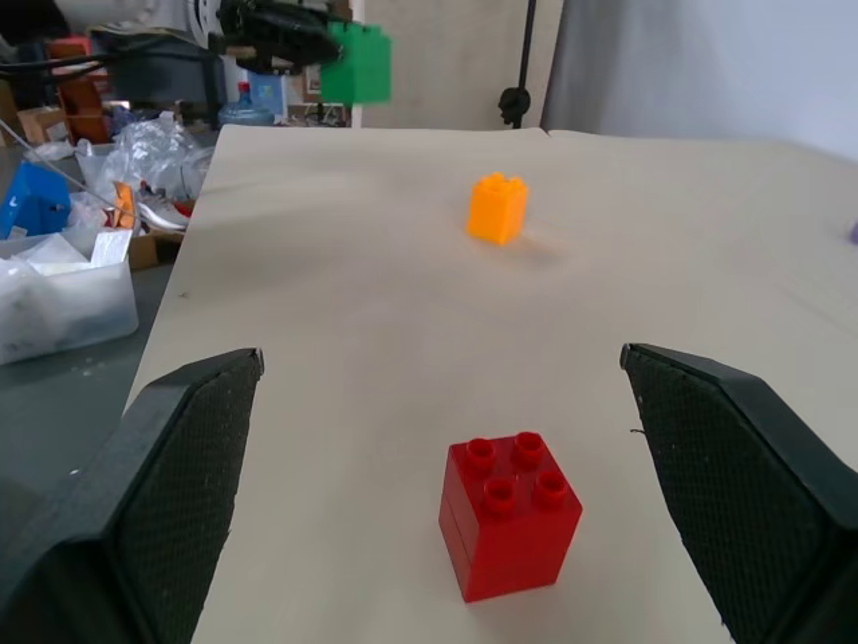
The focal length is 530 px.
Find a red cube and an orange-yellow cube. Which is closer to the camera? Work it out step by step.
Red cube: at (511, 509), depth ≈ 14.5 cm
Orange-yellow cube: at (499, 201), depth ≈ 37.3 cm
Compare the depths: 14.5 < 37.3
Closer: red cube
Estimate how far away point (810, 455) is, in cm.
6.3
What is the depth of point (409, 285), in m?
0.330
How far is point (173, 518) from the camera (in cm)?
6.5
